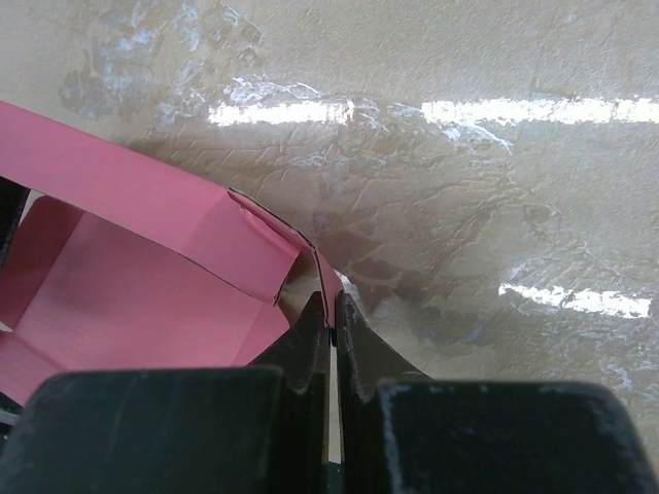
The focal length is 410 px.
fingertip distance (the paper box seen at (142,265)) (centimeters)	10.5
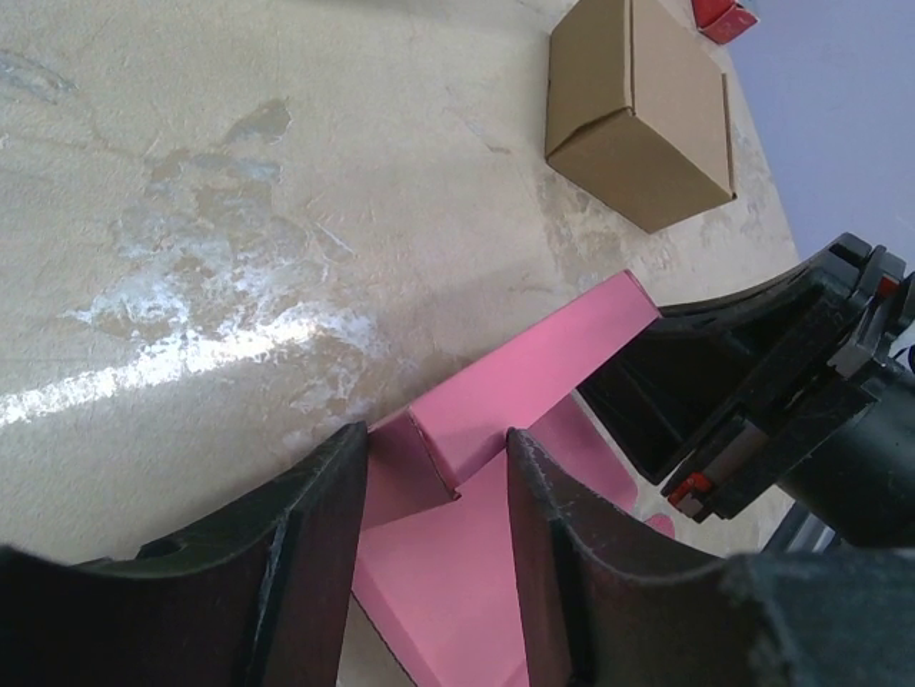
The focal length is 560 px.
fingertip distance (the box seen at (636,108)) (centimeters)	22.7
